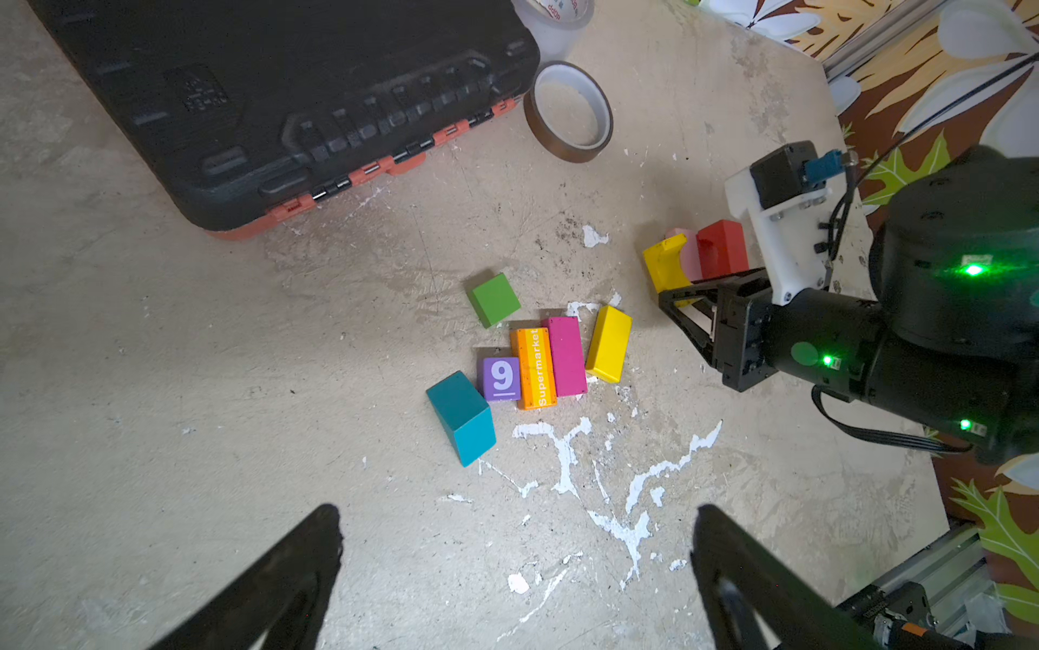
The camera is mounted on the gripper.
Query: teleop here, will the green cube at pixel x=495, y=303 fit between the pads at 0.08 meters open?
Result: yes
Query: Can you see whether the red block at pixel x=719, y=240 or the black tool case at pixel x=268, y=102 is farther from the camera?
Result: the red block
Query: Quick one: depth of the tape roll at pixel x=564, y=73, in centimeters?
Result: 36.1 centimeters
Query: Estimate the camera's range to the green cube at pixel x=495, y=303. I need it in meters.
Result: 0.280 meters
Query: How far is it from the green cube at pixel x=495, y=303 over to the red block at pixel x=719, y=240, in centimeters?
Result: 24.0 centimeters
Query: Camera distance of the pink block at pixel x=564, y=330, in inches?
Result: 11.8 inches
